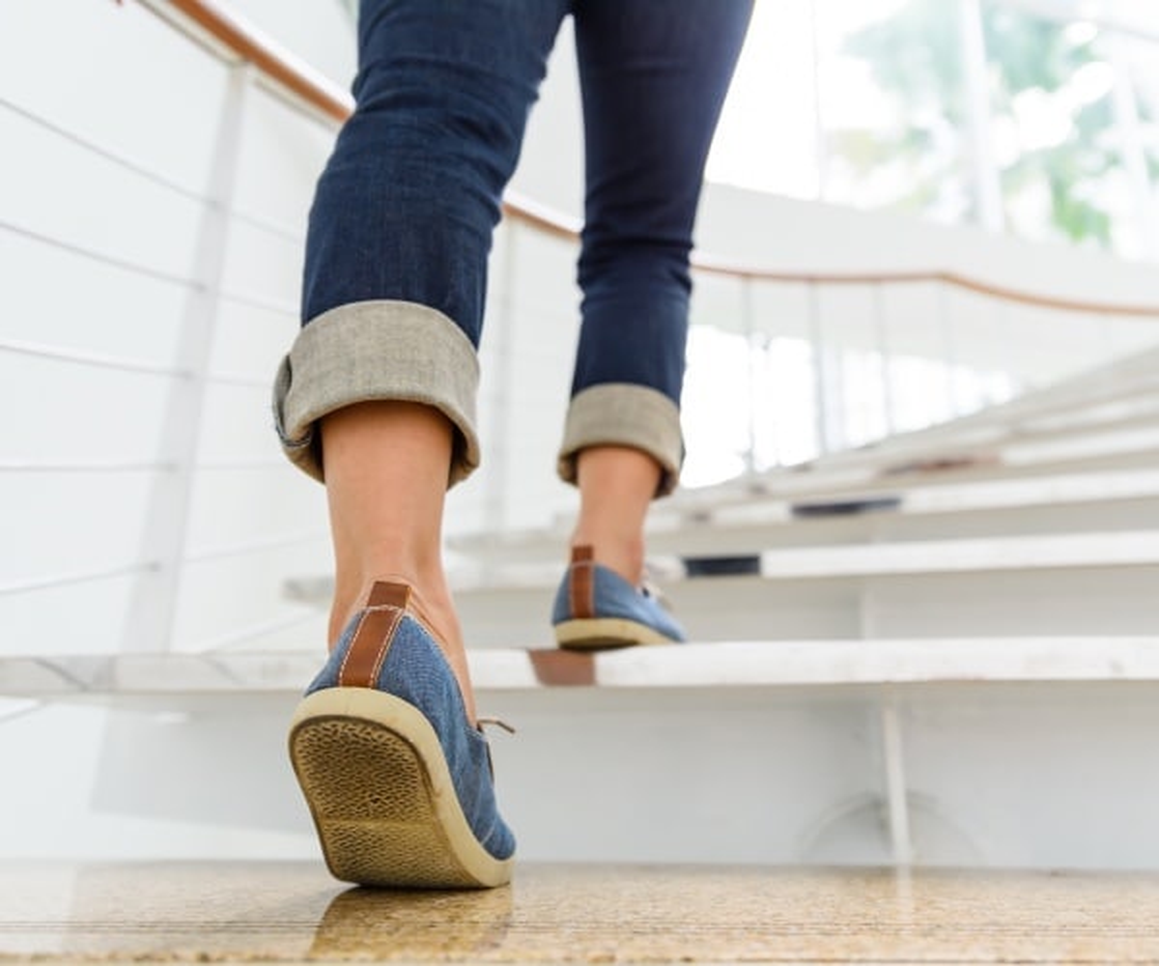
Operator: What's the depth to the denim shoe at (398, 762)?
a) 93 cm
b) 14 cm
c) 27 cm
d) 50 cm
Robot: a)
Operator: For this image, determine the depth of the brown leather strap on shoe at (373, 634).
a) 27 cm
b) 62 cm
c) 41 cm
d) 95 cm
Robot: d)
Operator: i need the depth for the handrail post at (186, 395)
a) 505 cm
b) 820 cm
c) 311 cm
d) 192 cm
Robot: d)
Operator: How much distance separates the camera from the point at (55, 787)?
a) 198 cm
b) 81 cm
c) 127 cm
Robot: a)
Operator: If I'm looking through this camera, how far away is the rolled jean cuff at (377, 375)?
a) 375 cm
b) 100 cm
c) 728 cm
d) 193 cm
Robot: b)
Operator: I want to know how far the point at (60, 64) is from the camera.
a) 97 cm
b) 207 cm
Robot: b)
